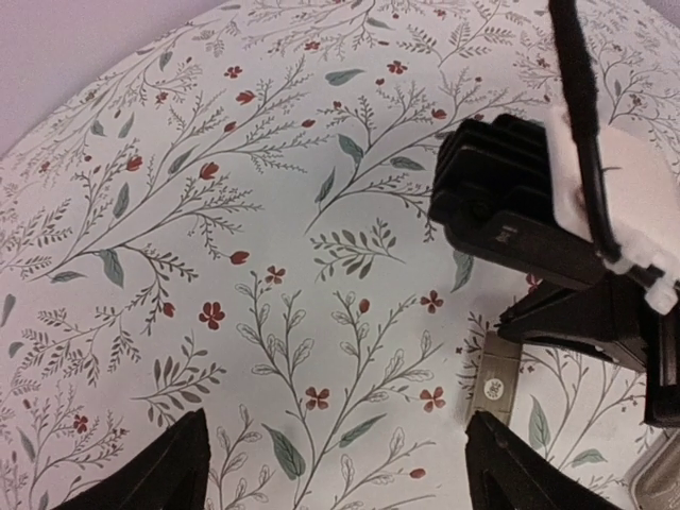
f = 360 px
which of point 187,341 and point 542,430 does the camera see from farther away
point 187,341
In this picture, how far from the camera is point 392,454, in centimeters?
17.0
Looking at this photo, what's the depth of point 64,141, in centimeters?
28.3
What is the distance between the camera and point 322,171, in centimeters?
23.8
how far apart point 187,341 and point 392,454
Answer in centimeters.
13.5
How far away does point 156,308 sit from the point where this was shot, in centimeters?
21.1
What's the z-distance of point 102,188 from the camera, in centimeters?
25.3
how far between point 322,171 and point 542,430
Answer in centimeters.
21.2
